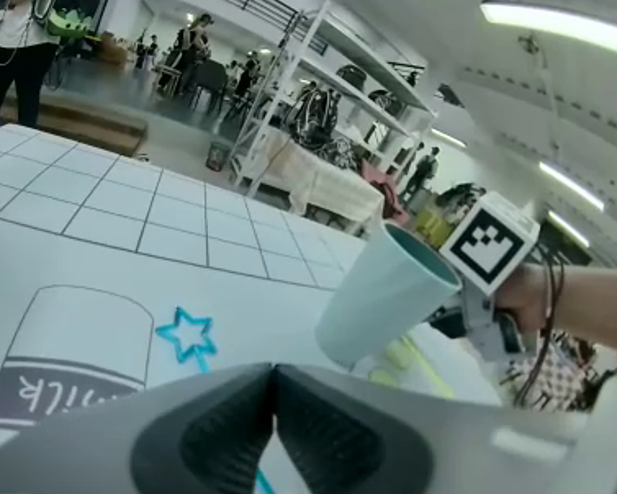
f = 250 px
| the surface at (311,130) behind the surface at (179,255) (depth) | 128.7 centimetres |
| the surface at (220,254) distance from viewpoint | 24.9 centimetres |
| sensor-to-surface at (87,123) distance | 158.2 centimetres |
| camera-nearest of the surface at (79,218) and the surface at (195,210) | the surface at (79,218) |
| the surface at (231,308) depth estimate | 20.2 centimetres |
